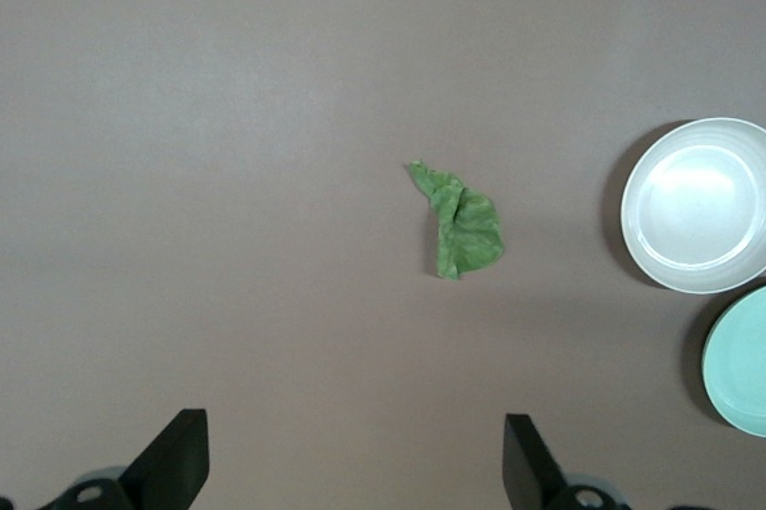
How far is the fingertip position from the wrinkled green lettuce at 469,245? It measures 43.5 centimetres.
